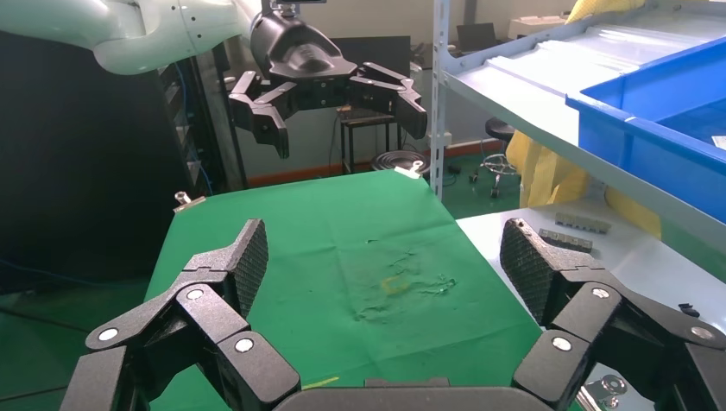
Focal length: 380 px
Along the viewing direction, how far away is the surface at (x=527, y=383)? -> About 70 mm
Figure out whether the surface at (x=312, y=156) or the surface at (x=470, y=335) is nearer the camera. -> The surface at (x=470, y=335)
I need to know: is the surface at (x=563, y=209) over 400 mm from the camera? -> Yes
